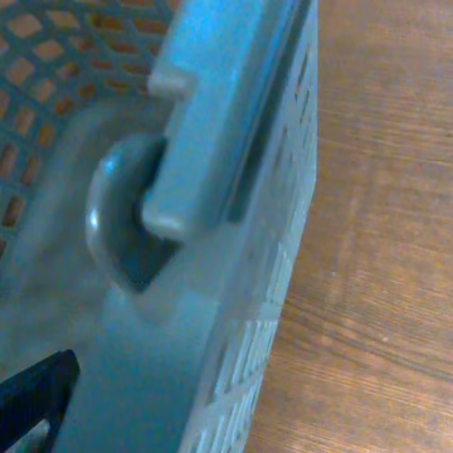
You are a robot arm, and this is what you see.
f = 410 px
[request] Is 0.6 m more than the distance from the fingertips to the grey basket near [30, 83]?
[reply] Yes.
